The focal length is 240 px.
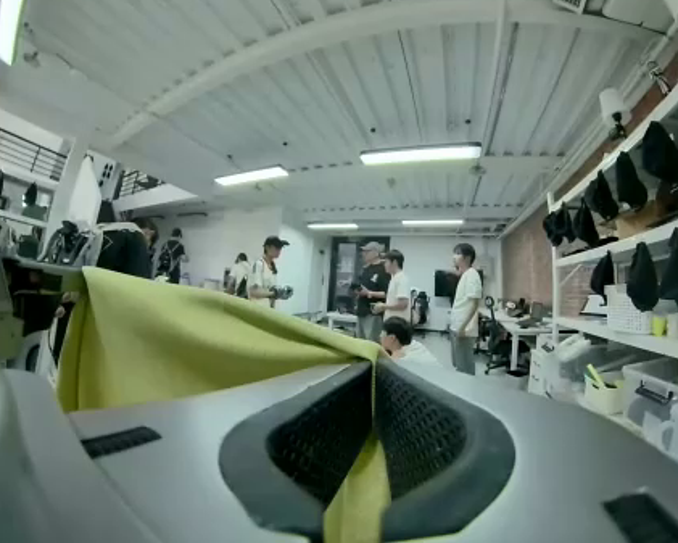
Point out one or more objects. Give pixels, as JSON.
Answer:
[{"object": "cloth", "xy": [171, 339]}, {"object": "strip", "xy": [351, 519]}]

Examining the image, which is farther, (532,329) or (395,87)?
(532,329)

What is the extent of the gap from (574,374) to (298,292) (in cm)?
500.5

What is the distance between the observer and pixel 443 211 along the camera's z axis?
4.431m

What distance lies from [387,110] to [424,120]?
15.40 inches

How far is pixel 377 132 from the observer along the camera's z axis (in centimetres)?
237.7

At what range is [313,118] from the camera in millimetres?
2266

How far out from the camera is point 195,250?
5587 mm

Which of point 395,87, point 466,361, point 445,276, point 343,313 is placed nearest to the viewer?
point 395,87

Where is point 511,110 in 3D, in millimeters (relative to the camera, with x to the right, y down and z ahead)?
(1567, -1479, 1613)

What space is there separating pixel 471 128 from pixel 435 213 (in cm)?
257.3

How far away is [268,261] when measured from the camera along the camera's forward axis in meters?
2.591

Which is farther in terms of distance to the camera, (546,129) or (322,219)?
(322,219)

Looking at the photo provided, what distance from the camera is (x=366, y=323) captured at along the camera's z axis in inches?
108.57

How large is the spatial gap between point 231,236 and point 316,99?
4.075 meters

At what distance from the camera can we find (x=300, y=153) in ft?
9.942

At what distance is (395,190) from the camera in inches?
157.07

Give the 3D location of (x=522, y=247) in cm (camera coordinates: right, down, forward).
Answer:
(329.2, -37.0, 363.9)
